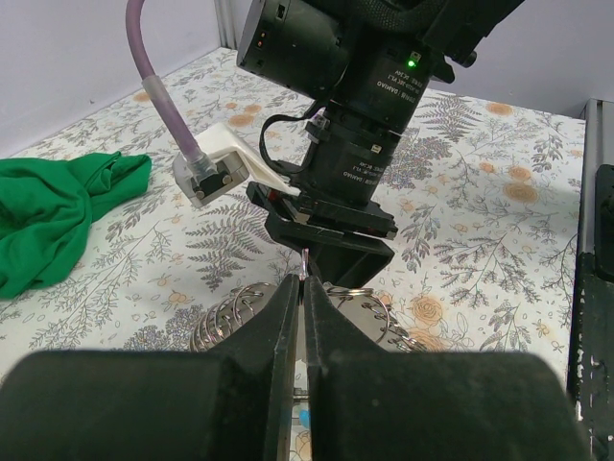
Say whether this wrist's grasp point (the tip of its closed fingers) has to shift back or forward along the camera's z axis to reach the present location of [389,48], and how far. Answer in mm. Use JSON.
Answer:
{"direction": "forward", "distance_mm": 58}

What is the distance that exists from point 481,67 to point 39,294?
0.722 meters

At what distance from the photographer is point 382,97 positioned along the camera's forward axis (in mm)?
220

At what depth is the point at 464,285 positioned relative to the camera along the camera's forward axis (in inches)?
13.73

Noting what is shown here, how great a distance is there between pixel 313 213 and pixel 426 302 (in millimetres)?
166

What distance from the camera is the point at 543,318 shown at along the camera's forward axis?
1.057 feet

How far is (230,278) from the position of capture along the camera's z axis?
36.0 cm

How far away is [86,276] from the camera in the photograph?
363mm

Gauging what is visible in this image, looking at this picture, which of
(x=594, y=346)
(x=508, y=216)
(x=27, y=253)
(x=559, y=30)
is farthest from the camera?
(x=559, y=30)

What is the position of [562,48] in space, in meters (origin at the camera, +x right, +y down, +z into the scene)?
(0.400, -0.295, 0.581)

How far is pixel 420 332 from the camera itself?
31.5 centimetres

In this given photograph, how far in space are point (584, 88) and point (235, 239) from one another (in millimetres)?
616

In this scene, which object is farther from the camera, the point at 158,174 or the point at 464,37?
the point at 158,174

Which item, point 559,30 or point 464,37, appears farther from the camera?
point 559,30

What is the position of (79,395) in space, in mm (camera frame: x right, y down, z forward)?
(-20, 14, 32)

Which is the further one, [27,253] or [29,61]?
[29,61]

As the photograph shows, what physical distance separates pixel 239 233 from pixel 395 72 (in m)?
0.244

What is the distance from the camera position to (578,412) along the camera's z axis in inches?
10.49

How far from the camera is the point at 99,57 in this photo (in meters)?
0.611

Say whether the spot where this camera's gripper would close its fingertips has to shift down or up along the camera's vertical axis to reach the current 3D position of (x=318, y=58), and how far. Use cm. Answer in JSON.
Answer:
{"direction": "up", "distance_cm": 11.7}

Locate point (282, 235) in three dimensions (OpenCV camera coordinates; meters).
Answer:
(-0.017, 0.000, 0.237)

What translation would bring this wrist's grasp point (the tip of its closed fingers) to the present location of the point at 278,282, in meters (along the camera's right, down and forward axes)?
(-0.025, 0.026, 0.205)

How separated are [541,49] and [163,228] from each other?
63.6 centimetres

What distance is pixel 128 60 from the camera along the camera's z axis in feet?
2.160

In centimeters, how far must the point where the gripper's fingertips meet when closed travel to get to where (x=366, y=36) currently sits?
14.9

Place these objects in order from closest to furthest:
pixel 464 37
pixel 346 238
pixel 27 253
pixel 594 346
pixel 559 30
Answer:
pixel 464 37 → pixel 346 238 → pixel 594 346 → pixel 27 253 → pixel 559 30

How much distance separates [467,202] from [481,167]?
0.078m
